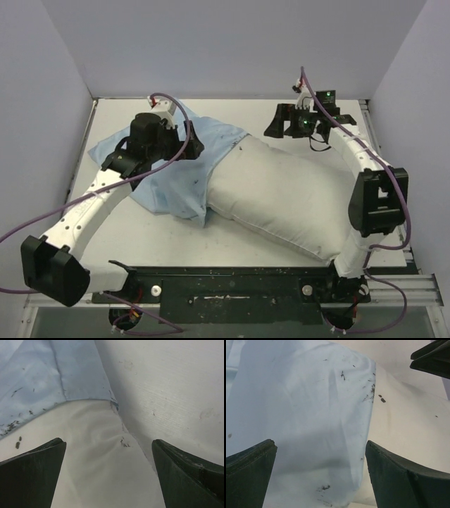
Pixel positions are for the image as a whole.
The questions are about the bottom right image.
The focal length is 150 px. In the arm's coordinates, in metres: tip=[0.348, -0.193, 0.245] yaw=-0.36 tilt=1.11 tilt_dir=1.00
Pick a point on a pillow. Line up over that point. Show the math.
Pillow: pixel (422, 431)
Spot straight below the gripper: (304, 445)
Error right in the image ~ 0.216 m
Error up in the image ~ 0.030 m
Image right, in the arm's axes = (cos(yaw), sin(yaw)) = (cos(-0.36), sin(-0.36)) = (0.936, -0.352)
Image up, in the arm's axes = (-sin(yaw), cos(yaw)) = (0.352, 0.936)
Move = error right * image right + error up * image up = 0.216 * (0.936, -0.352) + 0.030 * (0.352, 0.936) = (0.213, -0.048) m
Goal = tip + move = (0.348, -0.193) + (0.213, -0.048) = (0.561, -0.241) m
Distance to move = sqrt(0.213**2 + (-0.048)**2) = 0.218 m
Already lined up (within 0.02 m)? 0.218 >= 0.02, so no
